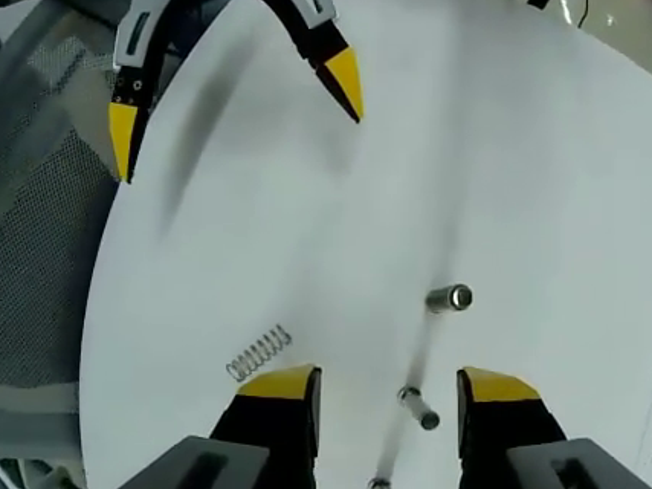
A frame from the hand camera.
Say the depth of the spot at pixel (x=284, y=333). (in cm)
22 centimetres

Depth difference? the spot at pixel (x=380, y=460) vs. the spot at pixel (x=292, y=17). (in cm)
3 centimetres

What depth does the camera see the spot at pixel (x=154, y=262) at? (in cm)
24 centimetres

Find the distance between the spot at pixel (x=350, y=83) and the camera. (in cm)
18 centimetres

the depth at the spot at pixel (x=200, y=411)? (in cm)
21 centimetres

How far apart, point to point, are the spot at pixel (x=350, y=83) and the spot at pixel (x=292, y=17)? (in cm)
6 centimetres

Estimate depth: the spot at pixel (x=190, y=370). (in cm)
22 centimetres

